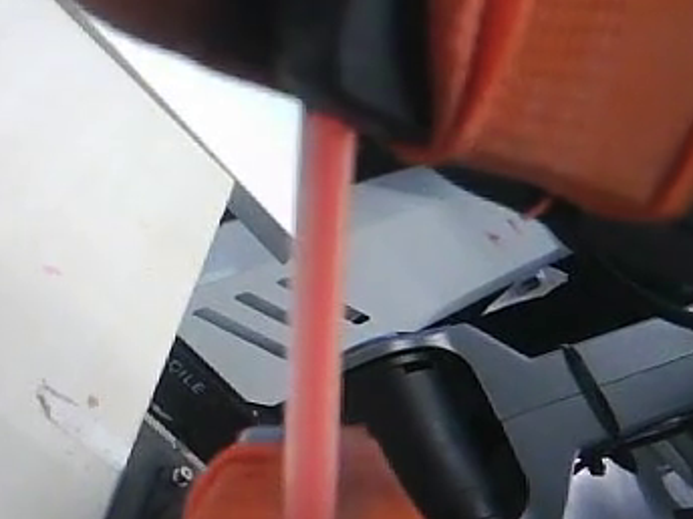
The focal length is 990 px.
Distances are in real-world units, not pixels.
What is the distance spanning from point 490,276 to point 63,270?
3.317 feet

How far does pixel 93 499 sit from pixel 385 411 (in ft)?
0.49

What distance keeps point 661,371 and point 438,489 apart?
0.11 m

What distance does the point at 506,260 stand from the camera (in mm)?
1445

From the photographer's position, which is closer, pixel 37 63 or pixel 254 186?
pixel 37 63

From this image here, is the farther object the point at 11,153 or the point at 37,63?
the point at 37,63

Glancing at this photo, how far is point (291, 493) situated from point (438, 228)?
1318mm

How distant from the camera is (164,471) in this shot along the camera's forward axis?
18.09 inches

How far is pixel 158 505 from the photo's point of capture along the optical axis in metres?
0.44

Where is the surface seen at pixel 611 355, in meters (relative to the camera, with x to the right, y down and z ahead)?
(0.107, 0.039, 0.410)

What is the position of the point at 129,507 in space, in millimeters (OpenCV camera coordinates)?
(-97, 111, 441)

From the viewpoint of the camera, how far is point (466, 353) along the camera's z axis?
15.79 inches

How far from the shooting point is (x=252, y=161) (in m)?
0.76

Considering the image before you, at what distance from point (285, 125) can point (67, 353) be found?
0.41 meters

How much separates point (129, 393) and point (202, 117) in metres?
0.29

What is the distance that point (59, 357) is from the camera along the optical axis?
1.559 ft

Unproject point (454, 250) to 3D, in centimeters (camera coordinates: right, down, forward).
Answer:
(15.4, -1.3, 142.4)

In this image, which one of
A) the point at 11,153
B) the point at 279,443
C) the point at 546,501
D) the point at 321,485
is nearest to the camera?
the point at 321,485

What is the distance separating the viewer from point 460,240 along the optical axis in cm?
141.5

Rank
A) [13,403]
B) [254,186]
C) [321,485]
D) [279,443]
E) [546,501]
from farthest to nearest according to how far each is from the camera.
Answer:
[254,186] > [13,403] > [546,501] > [279,443] > [321,485]

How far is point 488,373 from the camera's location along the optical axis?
0.40m

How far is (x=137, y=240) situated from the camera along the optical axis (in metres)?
0.58

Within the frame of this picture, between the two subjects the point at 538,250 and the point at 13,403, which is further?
the point at 538,250
